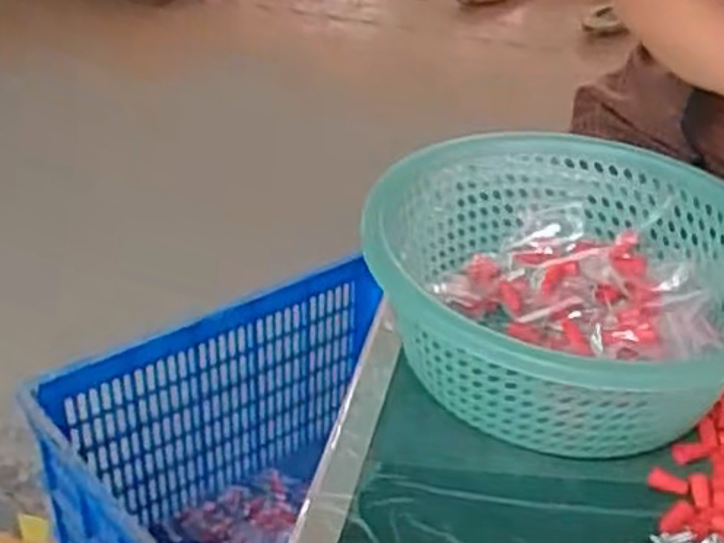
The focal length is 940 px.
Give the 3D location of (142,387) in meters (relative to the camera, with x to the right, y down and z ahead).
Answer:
(-0.320, 0.170, 1.395)

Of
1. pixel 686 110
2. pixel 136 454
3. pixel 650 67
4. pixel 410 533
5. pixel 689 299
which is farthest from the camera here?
pixel 136 454

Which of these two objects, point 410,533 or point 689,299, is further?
point 689,299

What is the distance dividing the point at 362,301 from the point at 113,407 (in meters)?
0.448

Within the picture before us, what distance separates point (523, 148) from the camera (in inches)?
27.74

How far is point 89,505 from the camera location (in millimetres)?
1165

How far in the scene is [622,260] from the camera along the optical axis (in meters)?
0.686

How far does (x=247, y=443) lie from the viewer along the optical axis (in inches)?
63.52

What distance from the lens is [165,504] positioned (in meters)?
1.515

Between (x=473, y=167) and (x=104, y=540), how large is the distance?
761mm

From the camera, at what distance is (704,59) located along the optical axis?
803 millimetres

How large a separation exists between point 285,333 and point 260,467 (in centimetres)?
25.7

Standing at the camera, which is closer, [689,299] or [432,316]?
[432,316]

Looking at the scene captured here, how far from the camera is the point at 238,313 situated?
55.59 inches

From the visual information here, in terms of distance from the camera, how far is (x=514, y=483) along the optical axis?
0.548 m

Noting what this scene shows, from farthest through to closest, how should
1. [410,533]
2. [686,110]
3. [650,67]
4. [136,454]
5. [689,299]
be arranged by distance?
[136,454] → [650,67] → [686,110] → [689,299] → [410,533]

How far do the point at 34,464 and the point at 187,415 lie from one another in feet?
1.071

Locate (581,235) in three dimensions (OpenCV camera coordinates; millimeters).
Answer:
(172, -28, 723)

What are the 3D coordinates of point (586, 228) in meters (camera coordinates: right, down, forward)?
(0.175, -0.034, 0.722)

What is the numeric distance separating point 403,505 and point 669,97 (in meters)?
0.633

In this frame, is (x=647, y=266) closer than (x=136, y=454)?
Yes

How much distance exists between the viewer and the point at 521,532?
1.689 feet

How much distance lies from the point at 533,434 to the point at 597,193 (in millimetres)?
237
